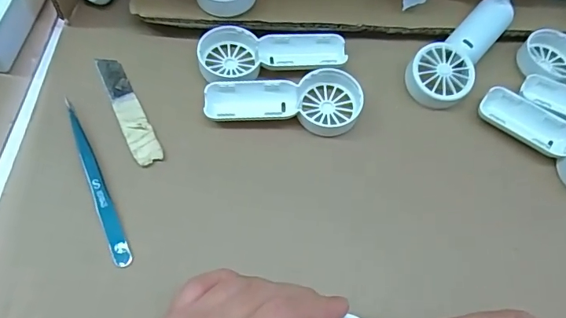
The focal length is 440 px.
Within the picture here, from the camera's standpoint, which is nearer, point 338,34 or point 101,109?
point 101,109

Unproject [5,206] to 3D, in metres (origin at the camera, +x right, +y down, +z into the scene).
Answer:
(-0.179, 0.031, 0.283)

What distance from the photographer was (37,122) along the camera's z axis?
1.017 feet

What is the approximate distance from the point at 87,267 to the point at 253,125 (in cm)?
14.5

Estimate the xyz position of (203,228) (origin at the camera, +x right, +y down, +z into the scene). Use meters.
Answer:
(-0.052, 0.046, 0.290)

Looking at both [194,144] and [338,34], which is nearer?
[194,144]

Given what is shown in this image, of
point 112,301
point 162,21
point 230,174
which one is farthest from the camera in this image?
point 162,21

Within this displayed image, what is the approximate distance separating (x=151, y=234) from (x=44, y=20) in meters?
0.205

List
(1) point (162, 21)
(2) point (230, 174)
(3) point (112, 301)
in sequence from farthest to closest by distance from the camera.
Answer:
(1) point (162, 21)
(2) point (230, 174)
(3) point (112, 301)

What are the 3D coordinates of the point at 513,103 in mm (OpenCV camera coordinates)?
(172, -42, 332)

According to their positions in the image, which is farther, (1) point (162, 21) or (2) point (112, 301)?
(1) point (162, 21)

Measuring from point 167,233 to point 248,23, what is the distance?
17.1 cm

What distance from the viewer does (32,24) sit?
1.125 feet

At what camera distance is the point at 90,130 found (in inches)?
12.09

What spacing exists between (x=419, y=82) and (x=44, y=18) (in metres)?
0.298

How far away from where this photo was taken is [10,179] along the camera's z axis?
292 mm

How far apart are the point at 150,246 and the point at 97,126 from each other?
0.318 feet

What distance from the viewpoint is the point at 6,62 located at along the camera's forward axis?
321 mm

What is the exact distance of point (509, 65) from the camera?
36.0 cm

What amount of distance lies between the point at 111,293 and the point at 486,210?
0.258 meters

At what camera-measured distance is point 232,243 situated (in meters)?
0.289

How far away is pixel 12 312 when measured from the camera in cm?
25.2

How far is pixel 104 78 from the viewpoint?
1.076ft
